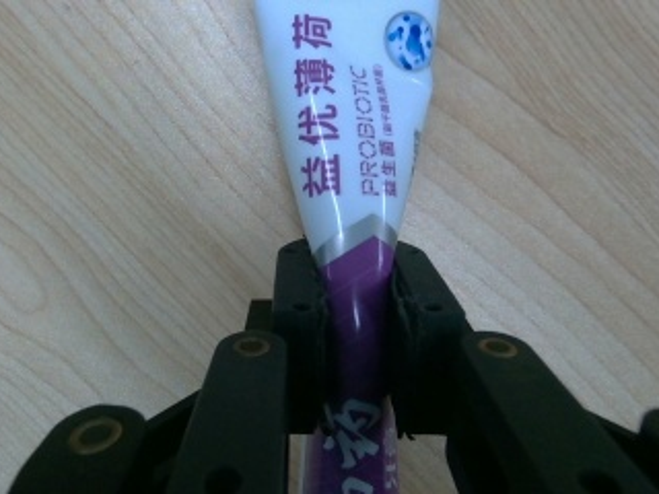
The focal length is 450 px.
The tube — depth, in mm?
86

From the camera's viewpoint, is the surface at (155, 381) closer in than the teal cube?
not in this picture

How far does the camera sit from the surface at (169, 334), in mm?
116

